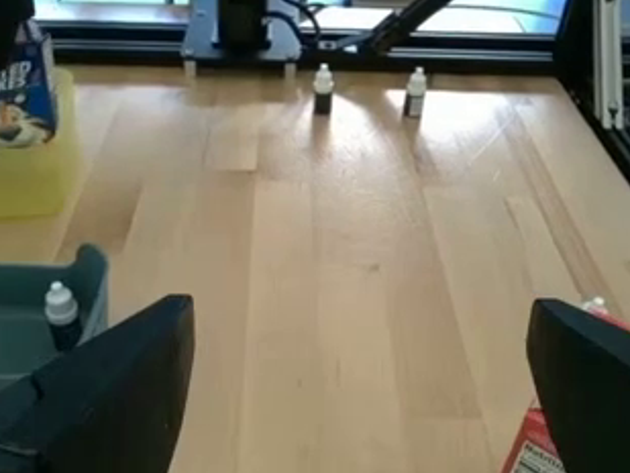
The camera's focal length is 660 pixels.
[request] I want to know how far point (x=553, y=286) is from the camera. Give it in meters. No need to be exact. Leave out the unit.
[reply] 0.48
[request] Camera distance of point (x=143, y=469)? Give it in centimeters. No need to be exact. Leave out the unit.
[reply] 8
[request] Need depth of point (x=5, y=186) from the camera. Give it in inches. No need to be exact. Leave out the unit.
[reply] 19
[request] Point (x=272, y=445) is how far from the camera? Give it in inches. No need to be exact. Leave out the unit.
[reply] 15
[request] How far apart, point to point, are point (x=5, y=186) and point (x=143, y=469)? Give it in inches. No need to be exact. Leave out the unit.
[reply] 18
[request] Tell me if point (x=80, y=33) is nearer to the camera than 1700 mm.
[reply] yes
